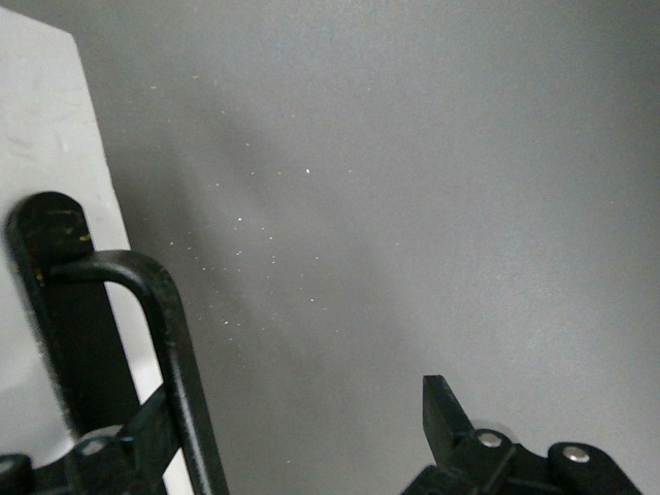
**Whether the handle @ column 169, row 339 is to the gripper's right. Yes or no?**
no

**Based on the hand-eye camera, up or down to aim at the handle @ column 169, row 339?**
up

